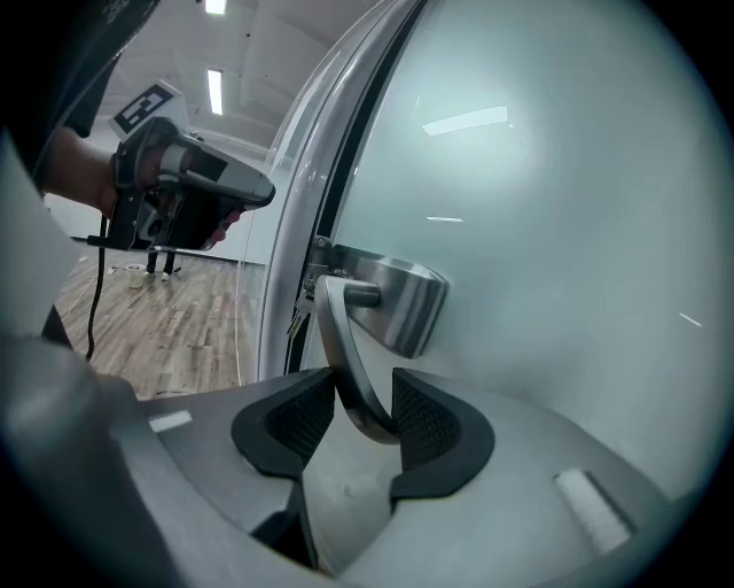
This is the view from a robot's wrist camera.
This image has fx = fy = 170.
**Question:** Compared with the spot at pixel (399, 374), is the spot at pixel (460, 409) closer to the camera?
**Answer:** yes

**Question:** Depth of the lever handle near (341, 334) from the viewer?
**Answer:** 4 in

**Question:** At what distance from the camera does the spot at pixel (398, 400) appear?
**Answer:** 4 in

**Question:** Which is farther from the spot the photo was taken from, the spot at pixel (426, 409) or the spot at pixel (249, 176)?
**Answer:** the spot at pixel (249, 176)

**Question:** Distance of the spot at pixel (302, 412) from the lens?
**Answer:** 3 in

